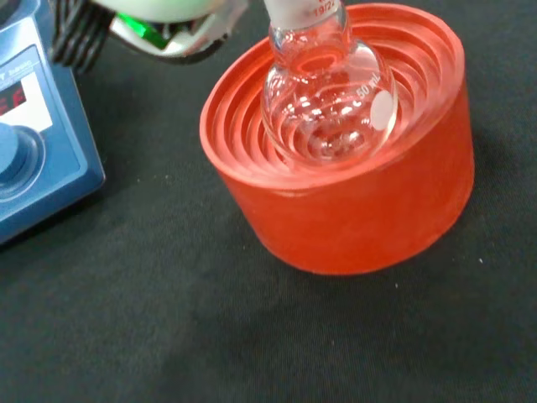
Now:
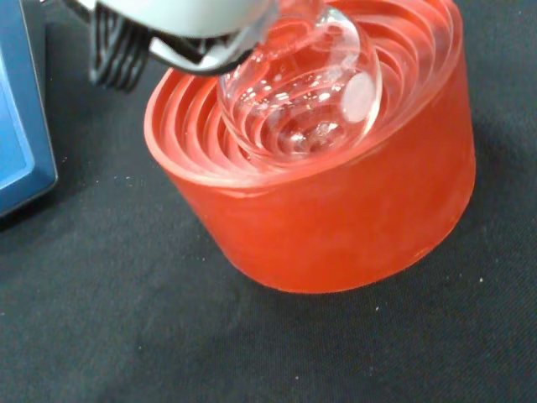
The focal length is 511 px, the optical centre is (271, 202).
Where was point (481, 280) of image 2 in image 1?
[480, 260]
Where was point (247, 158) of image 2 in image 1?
[284, 161]
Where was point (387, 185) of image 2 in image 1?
[406, 186]
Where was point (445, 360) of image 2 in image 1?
[454, 324]
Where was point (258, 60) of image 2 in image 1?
[297, 80]
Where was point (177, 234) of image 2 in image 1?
[218, 227]
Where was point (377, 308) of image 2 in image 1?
[396, 285]
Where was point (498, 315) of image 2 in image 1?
[495, 288]
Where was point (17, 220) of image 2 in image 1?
[67, 216]
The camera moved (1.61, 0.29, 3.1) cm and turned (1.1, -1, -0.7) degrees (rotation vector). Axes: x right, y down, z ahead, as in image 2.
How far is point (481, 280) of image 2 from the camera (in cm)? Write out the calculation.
Match in image 1: (480, 260)
Lens distortion: small
Corrected for the turn = (480, 260) rotated by (-1.1, 1, 0.7) degrees = (490, 273)
Parallax in x = 490 − 481 = 9 px, too small to triangulate
Depth by eye ≈ 14.0 cm
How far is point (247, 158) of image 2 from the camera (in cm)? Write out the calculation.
Match in image 1: (284, 161)
Lens distortion: small
Corrected for the turn = (284, 161) rotated by (-1.1, 1, 0.7) degrees = (293, 171)
Parallax in x = 293 − 247 = 46 px
Pixels from centre = 293 − 271 = 22 px
Depth = (focal length × move right − pixels from centre × move ahead) / parallax = (511 × 1.61 − 22 × 3.1) / 46 = (822.71 − 68.2) / 46 = 754.51 / 46 = 16.4 cm
